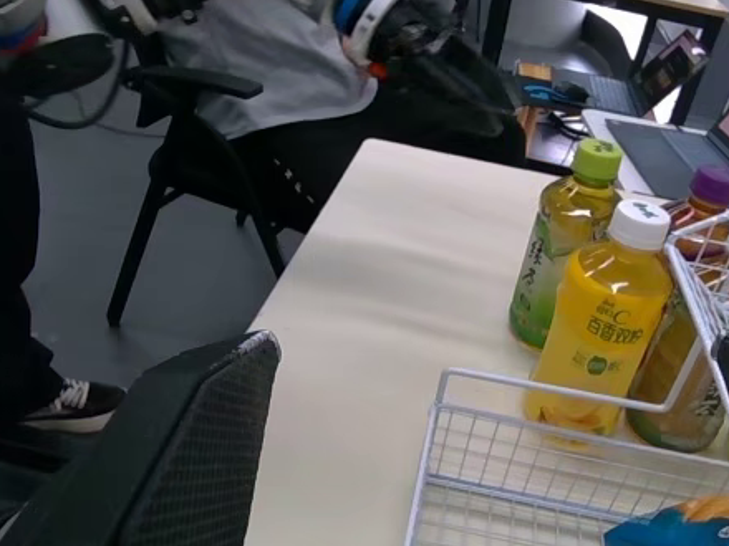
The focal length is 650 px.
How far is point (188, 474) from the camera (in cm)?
6.8
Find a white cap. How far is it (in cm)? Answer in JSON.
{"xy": [638, 222], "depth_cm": 32.6}
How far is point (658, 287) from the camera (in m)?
0.34
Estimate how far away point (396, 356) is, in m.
0.44
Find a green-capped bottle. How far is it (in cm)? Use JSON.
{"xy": [575, 205], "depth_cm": 40.4}
